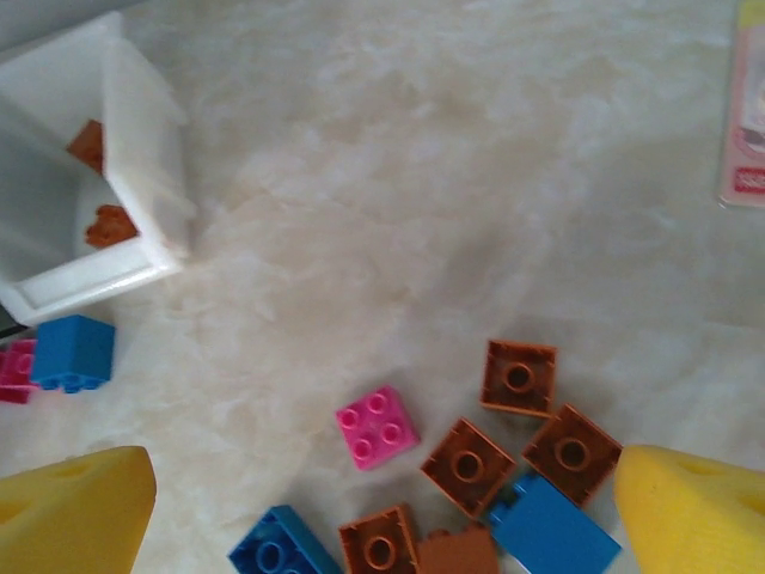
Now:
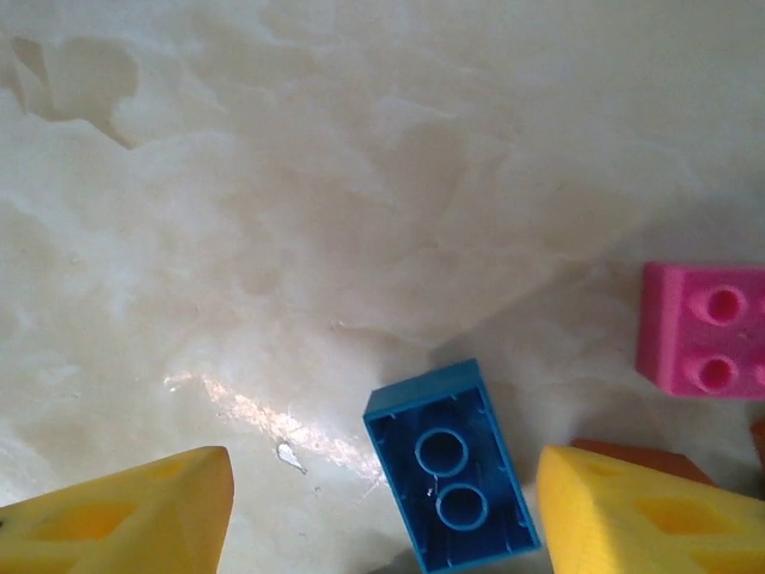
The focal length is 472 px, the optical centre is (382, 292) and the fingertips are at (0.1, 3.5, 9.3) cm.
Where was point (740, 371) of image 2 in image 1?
[373, 446]
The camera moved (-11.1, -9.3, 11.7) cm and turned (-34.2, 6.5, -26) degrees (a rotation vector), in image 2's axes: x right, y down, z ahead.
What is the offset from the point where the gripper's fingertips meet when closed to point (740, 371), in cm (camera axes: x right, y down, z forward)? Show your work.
Match in image 1: (373, 446)
Lens distortion: small
With the camera's turn undone = (373, 446) rotated by (34.2, -6.5, 26) degrees = (317, 132)
Shift in x = 317 − 740 = -423 px
Pixels from centre = 317 − 382 = -65 px
Depth = (focal length × move right − pixels from centre × move ahead) ÷ shift = (472 × (-11.1) − (-65) × 11.7) ÷ (-423) = (-5239.2 − (-760.5)) ÷ (-423) = -4478.7 ÷ (-423) = 10.6 cm
Right of the camera ≈ 8.2 cm
Down from the camera ≈ 1.8 cm
Offset = (right, down, depth) − fingertips = (8.2, 1.8, 10.6) − (0.1, 3.5, 9.3) = (8.1, -1.7, 1.3) cm
Between the fingers? no
